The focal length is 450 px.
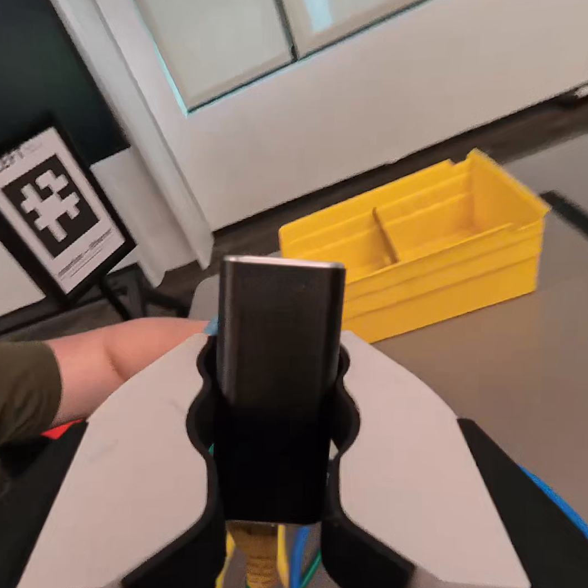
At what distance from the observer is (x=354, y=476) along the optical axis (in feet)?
0.251

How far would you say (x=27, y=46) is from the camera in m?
1.333

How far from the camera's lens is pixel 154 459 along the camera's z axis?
0.079m

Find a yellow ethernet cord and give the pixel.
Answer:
(256, 574)

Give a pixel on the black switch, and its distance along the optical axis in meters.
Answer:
(280, 383), 0.104 meters

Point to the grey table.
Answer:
(554,436)

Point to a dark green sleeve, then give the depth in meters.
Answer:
(4,387), 0.440 meters

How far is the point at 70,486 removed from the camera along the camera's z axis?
7.3 centimetres

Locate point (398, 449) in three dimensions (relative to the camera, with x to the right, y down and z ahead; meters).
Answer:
(0.020, 0.031, 0.083)

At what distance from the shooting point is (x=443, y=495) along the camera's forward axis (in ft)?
0.239

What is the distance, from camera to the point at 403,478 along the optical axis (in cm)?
7.6

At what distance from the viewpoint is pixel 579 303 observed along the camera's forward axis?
0.488m

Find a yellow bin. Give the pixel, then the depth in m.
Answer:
(427, 256), 0.482 m

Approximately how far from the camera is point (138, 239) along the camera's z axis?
2.890 meters
